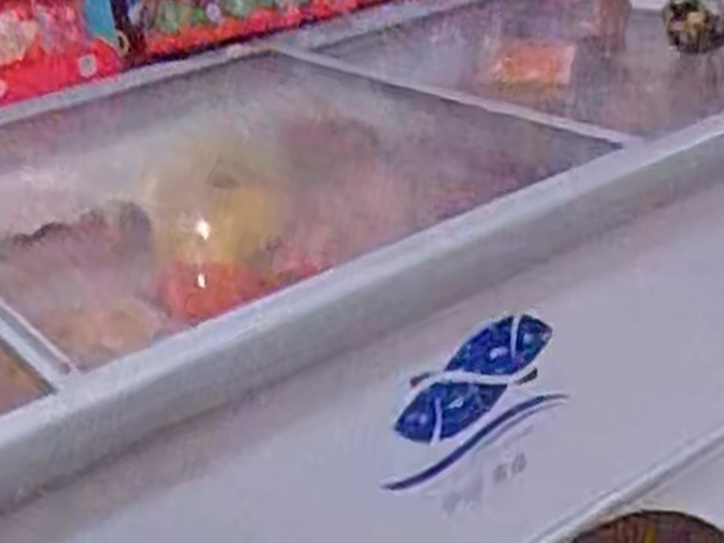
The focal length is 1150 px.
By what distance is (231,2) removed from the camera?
207.2cm

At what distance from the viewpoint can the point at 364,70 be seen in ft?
6.750

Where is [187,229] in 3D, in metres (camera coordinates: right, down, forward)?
(-0.290, -0.070, 1.911)

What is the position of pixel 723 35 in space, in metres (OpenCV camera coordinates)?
(0.537, -0.352, 1.704)

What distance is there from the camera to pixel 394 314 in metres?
1.211

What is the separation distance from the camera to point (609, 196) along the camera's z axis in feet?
4.496

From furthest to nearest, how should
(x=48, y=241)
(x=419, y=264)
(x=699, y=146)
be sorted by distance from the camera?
1. (x=48, y=241)
2. (x=699, y=146)
3. (x=419, y=264)

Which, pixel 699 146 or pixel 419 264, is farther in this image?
pixel 699 146

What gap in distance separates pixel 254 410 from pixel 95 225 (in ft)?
2.126

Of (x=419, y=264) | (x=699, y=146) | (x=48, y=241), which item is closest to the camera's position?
(x=419, y=264)

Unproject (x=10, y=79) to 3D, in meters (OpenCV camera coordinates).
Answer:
(-0.601, -0.329, 1.946)

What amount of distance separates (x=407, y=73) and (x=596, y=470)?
857 millimetres

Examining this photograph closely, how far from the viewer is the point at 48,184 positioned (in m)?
1.823

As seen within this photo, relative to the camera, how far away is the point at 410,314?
1229 millimetres

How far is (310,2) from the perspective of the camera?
2086 millimetres

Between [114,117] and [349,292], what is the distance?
93.7 centimetres

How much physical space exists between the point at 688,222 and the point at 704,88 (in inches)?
17.04

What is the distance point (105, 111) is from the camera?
1.942 metres

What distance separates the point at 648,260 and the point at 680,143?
0.153m

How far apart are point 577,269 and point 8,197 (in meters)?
0.935

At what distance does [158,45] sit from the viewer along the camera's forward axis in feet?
6.801
